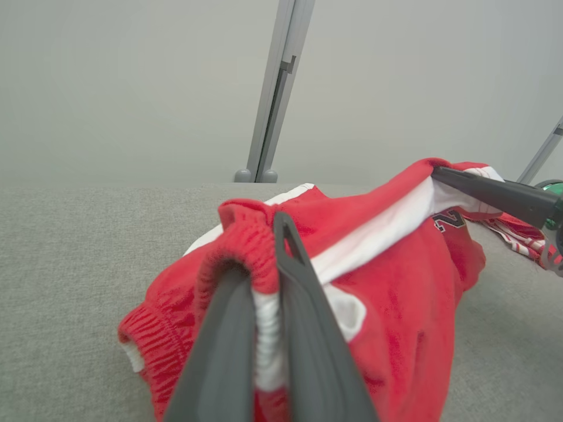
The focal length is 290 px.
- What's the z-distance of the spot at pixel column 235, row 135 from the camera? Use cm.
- 62.5 cm
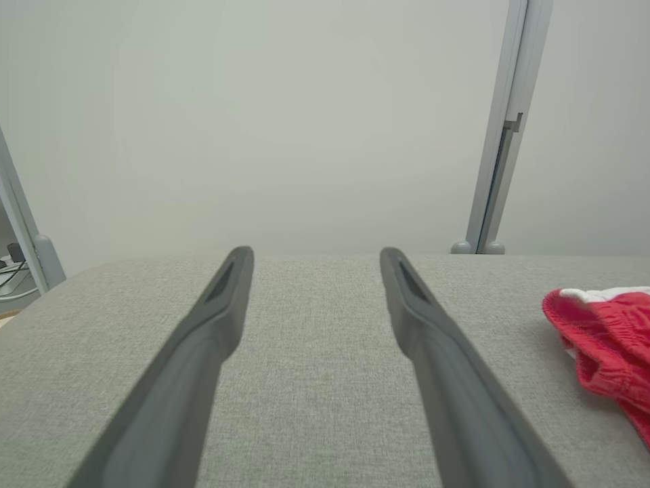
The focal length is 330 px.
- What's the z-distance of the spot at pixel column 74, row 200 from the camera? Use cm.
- 71.6 cm
